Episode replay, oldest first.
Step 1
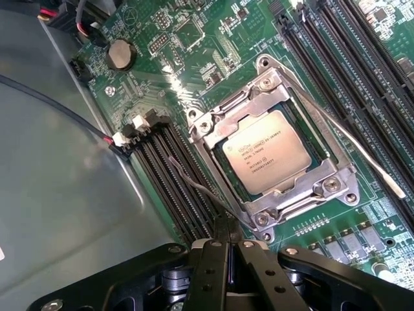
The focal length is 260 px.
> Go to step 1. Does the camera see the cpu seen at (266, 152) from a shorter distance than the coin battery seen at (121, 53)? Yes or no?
Yes
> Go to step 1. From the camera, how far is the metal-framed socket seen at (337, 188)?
14.2 centimeters
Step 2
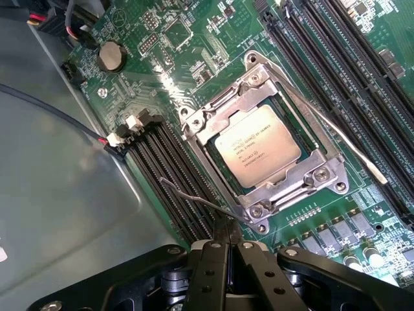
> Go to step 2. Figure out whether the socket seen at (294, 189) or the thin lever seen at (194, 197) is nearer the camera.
The socket
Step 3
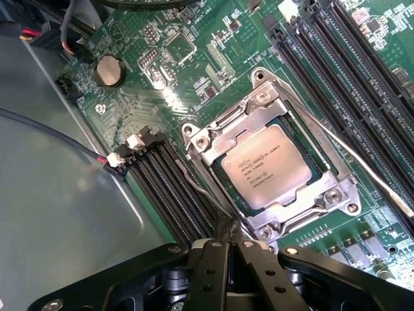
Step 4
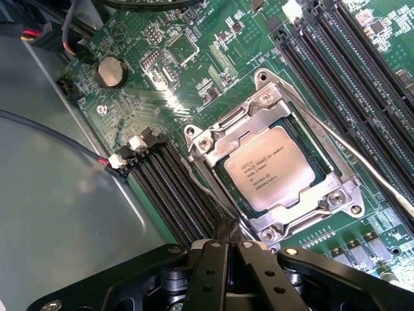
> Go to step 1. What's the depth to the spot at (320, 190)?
14.9 centimeters
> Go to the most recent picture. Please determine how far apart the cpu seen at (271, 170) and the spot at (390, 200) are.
6.6 centimeters
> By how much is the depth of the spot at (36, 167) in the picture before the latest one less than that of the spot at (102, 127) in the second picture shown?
6.1 centimeters
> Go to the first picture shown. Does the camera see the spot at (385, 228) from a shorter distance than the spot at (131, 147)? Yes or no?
Yes
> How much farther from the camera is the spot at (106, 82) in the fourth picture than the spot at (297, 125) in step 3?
3.2 centimeters
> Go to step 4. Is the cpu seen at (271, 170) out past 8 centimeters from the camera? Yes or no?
Yes
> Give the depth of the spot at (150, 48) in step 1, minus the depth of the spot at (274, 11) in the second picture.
4.1 centimeters
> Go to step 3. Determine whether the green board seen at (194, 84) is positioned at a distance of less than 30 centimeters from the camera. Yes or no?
Yes
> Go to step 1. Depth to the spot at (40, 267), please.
11.0 centimeters
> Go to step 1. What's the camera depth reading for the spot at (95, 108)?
19.6 centimeters
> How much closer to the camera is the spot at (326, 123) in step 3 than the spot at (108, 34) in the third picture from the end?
4.5 centimeters
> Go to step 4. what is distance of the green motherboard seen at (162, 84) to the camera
16.9 centimeters
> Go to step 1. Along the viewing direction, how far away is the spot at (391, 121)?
13.2 centimeters
